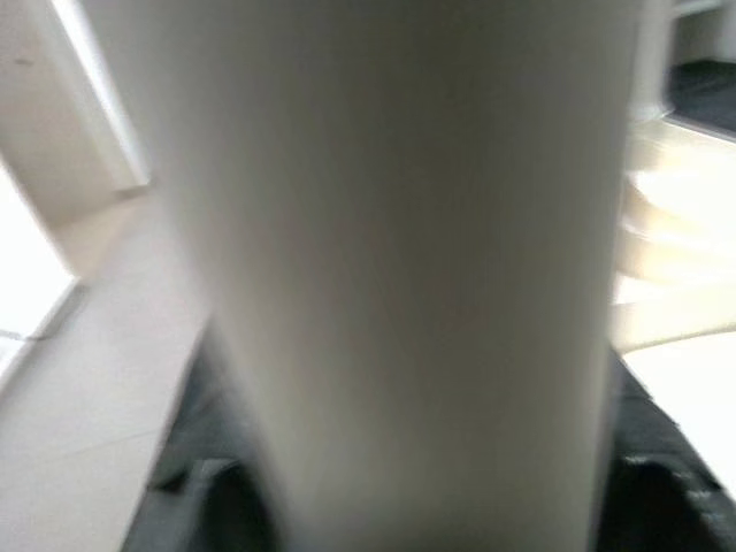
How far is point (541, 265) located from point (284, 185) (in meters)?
0.03

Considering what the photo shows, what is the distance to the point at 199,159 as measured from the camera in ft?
0.15

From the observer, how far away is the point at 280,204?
4.4 centimetres

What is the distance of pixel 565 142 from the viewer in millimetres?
43

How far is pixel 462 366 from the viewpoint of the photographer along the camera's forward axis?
5.3 cm

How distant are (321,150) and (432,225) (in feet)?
0.04

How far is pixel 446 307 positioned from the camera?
49 mm

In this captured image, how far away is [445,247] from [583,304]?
0.02 m

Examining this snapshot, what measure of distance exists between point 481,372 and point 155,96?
0.04m

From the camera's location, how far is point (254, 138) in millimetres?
42

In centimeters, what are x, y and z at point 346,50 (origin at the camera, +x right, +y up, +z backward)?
(-0.2, 1.8, -3.8)

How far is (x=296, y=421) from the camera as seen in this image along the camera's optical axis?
2.29 inches

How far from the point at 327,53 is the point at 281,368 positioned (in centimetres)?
3.4

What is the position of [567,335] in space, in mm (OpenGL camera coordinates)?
(23, -7, -53)

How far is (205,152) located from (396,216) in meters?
0.02

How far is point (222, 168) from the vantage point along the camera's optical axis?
0.145ft

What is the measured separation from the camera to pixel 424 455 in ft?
0.19

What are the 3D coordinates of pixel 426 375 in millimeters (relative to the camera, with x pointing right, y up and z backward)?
(6, -12, -53)
